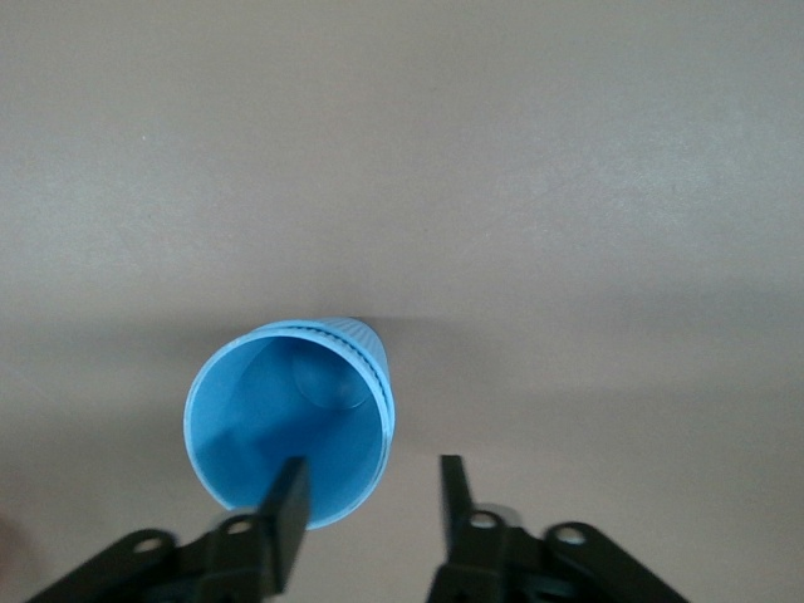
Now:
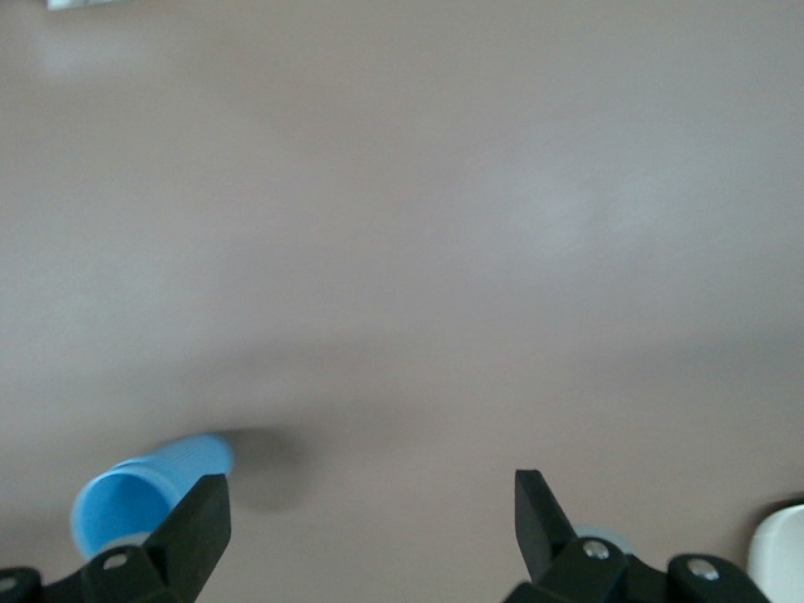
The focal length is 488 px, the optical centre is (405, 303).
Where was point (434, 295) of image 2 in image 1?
[763, 135]
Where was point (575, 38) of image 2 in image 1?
out of view
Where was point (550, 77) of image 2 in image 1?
out of view
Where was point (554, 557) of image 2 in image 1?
on the gripper
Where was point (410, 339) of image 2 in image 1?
[711, 203]
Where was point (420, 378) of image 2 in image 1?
[716, 267]
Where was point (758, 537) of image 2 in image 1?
out of view
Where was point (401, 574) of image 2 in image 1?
hidden
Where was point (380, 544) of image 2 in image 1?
[608, 516]
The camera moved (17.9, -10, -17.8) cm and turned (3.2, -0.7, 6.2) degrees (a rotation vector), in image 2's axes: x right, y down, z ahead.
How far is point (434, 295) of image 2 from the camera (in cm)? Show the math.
Same point in image 1: (763, 135)
Lens distortion: small
Corrected for the turn = (763, 135) rotated by (-3.2, 0.7, -6.2) degrees = (746, 126)
Shift in x = 746 − 434 = 312 px
Pixels from centre = 746 − 405 = 341 px
Depth = (focal length × move right − pixels from centre × move ahead) / shift = (488 × 17.9 − 341 × (-17.8)) / 312 = (8735.2 − (-6069.8)) / 312 = 14805 / 312 = 47.5 cm
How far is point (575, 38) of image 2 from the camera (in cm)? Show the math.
Same point in image 1: out of view, so can't triangulate
Depth ≈ 44.9 cm
